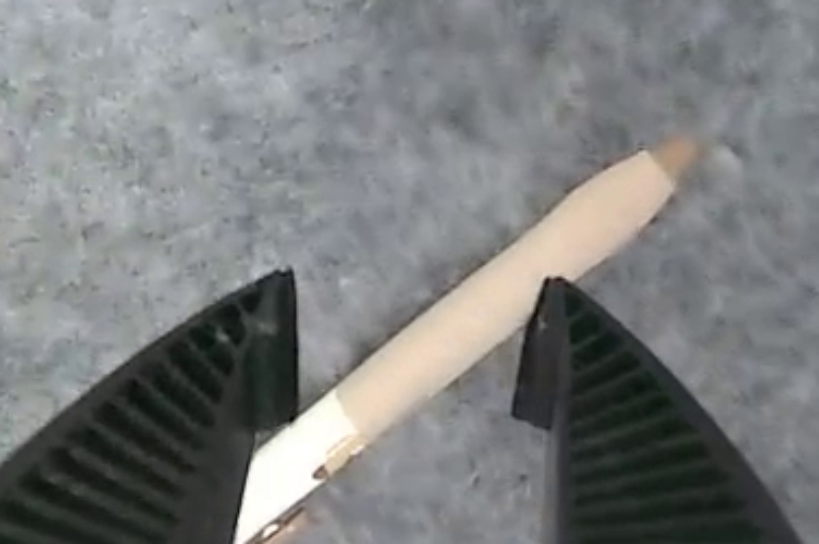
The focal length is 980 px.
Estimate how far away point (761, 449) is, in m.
0.157
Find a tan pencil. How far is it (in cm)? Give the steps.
Pixel: (502, 301)
Edge pixels: (427, 311), (472, 364)
Size in pixels = sqrt((472 - 427)**2 + (364 - 311)**2) = 70 px
Physical size ~ 1.1 cm
Depth = focal length * physical size / size in pixels = 980 * 1.1 / 70 = 15.4 cm
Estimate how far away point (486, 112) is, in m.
0.157
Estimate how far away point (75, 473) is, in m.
0.093
